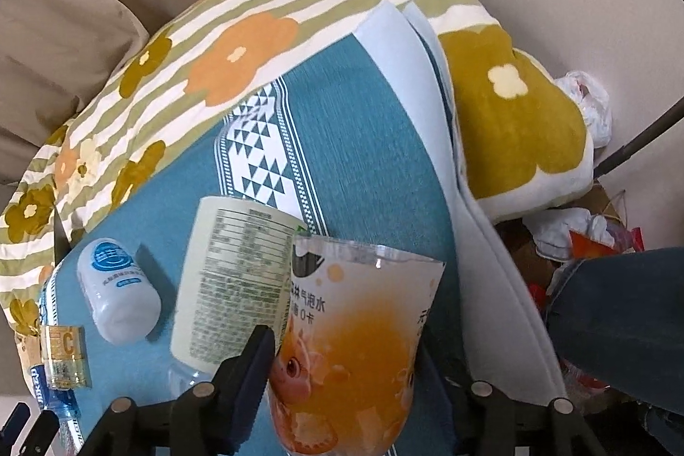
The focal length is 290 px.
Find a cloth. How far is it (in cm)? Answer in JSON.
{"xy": [353, 129], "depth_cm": 18.4}
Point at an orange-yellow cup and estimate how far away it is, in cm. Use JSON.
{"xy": [361, 302], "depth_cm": 8.4}
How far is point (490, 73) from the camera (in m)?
0.256
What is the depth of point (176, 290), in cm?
21.1
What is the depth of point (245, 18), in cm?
52.7
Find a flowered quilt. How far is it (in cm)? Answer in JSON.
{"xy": [262, 22], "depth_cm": 50.5}
